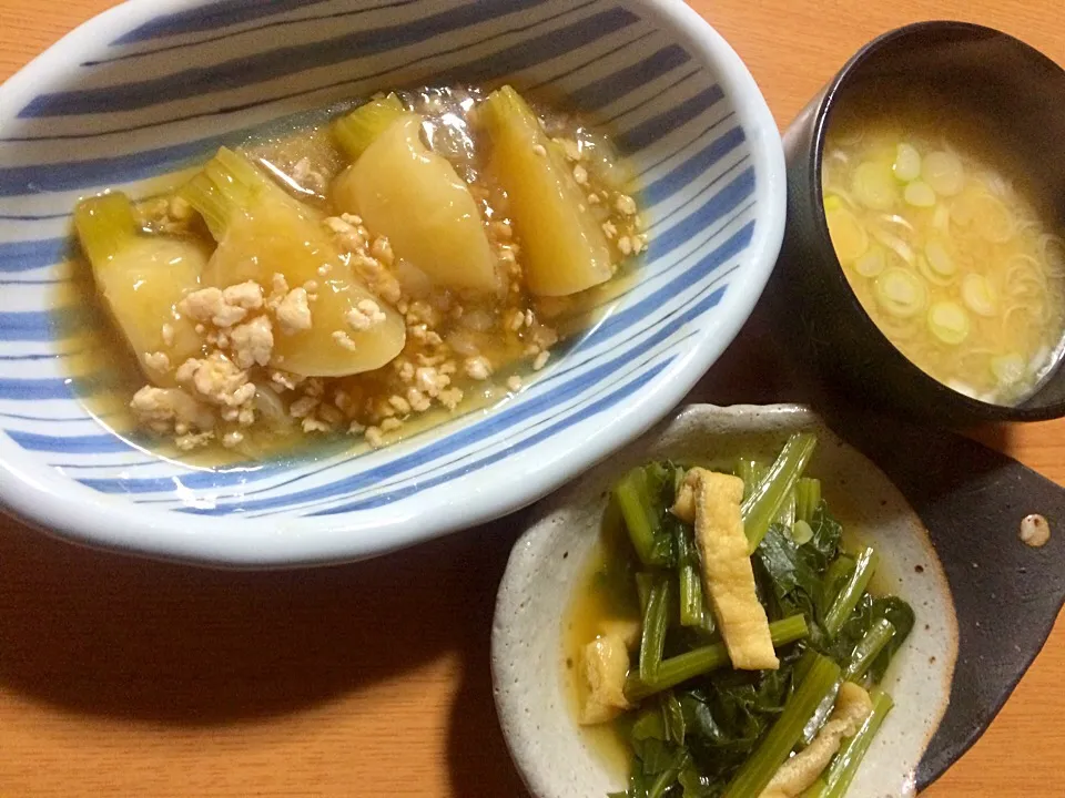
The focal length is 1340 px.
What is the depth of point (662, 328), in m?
0.349
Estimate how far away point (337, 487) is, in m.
0.338
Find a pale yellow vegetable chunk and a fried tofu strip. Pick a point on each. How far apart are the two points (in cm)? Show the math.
Pale yellow vegetable chunk: at (293, 272), depth ≈ 32.6 cm
Fried tofu strip: at (728, 568), depth ≈ 34.2 cm
Difference across the image ≈ 13.1 cm
Depth difference = 34.2 - 32.6 = 1.6 cm
Total distance = √(difference across the image² + depth difference²) = √(13.1² + 1.6²) = 13.2 cm
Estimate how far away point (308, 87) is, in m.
0.351
